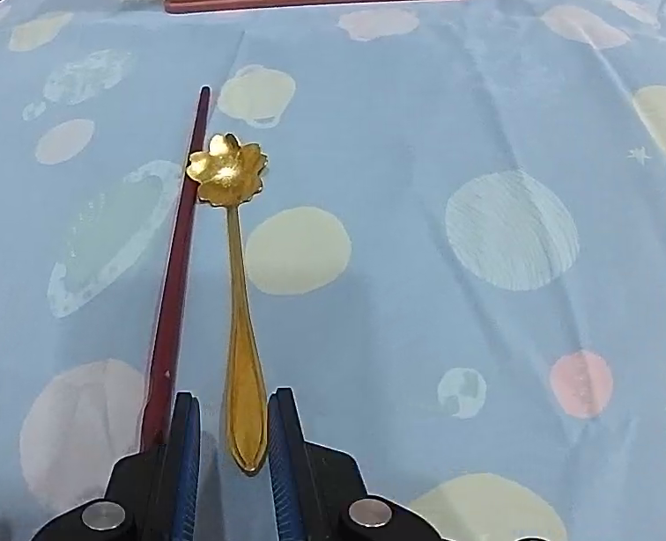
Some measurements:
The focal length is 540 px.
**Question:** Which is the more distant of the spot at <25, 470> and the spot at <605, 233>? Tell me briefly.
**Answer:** The more distant is the spot at <605, 233>.

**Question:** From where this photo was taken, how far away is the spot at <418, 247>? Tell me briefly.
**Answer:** It's roughly 17.0 centimetres from the lens.

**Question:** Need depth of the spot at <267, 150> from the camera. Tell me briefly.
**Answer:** The depth is 20.3 centimetres.

